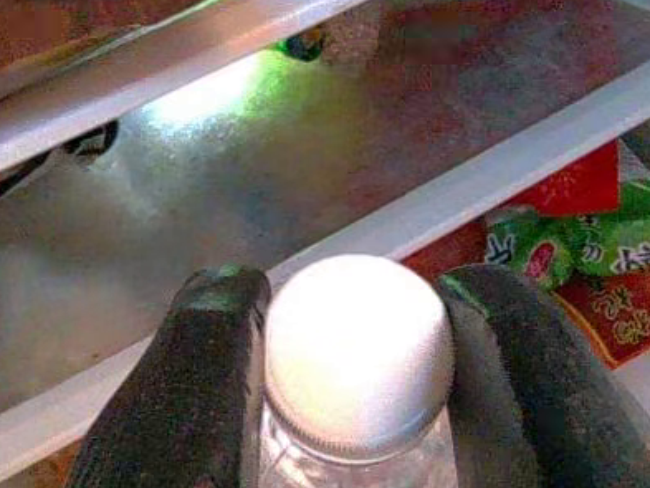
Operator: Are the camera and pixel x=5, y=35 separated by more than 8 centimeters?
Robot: Yes.
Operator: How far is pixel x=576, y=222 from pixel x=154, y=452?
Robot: About 45.5 centimeters.
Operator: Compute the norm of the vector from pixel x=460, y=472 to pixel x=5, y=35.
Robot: About 16.4 centimeters.
